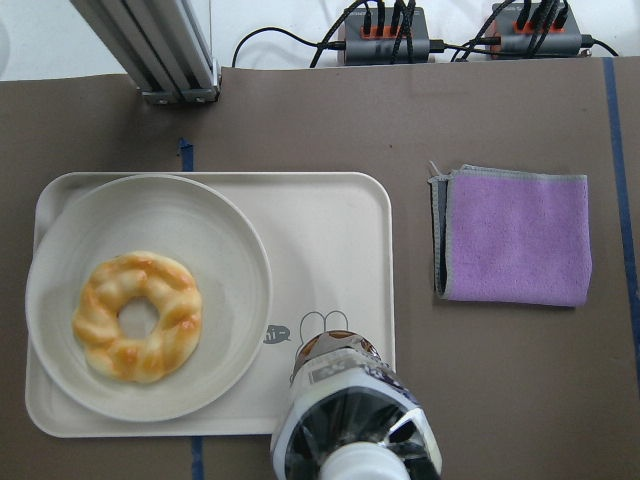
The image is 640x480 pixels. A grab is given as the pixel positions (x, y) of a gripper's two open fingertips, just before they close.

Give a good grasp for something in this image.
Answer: [[140, 319], [213, 277]]

